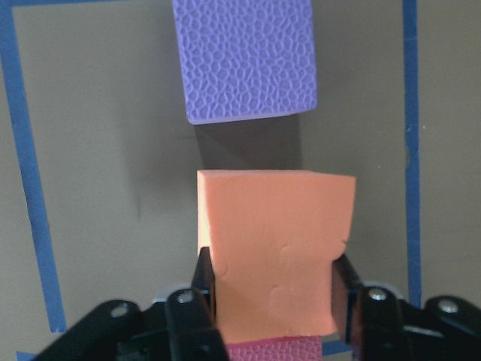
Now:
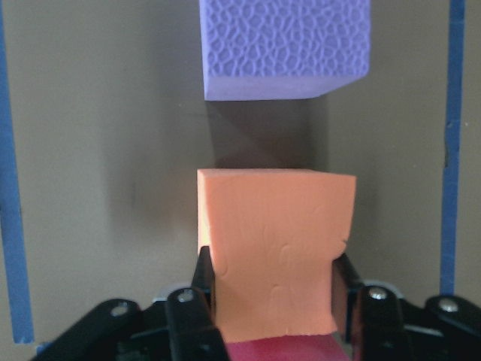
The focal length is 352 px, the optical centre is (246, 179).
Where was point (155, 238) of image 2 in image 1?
[160, 241]
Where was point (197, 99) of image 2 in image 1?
[186, 124]
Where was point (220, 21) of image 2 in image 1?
[194, 77]
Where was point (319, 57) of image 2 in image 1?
[275, 98]
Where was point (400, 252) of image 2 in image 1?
[371, 241]
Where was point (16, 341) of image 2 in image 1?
[52, 331]
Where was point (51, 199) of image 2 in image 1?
[72, 215]
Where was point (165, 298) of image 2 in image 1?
on the gripper
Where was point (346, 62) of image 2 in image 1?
[298, 99]
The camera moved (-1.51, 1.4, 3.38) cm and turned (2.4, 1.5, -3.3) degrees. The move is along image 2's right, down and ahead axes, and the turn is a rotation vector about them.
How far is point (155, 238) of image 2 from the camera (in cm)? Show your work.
Match in image 1: (160, 241)
Lens distortion: small
With the camera's turn undone = (160, 241) rotated by (-2.4, -1.5, 3.3) degrees = (146, 251)
Shift in y = 251 - 238 = 13 px
Pixels from centre = 251 - 179 = 72 px
Depth = (focal length * move down - pixels from centre * move ahead) / shift = (352 * 1.4 - 72 * 3.38) / 13 = (492.8 - 243.36) / 13 = 249.44 / 13 = 19.2 cm
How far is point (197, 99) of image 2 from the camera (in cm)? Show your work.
Match in image 1: (186, 124)
Lens distortion: small
With the camera's turn undone = (186, 124) rotated by (-2.4, -1.5, 3.3) degrees = (180, 135)
Shift in y = 135 - 99 = 36 px
Pixels from centre = 135 - 179 = -44 px
Depth = (focal length * move down - pixels from centre * move ahead) / shift = (352 * 1.4 - (-44) * 3.38) / 36 = (492.8 - (-148.72)) / 36 = 641.52 / 36 = 17.8 cm
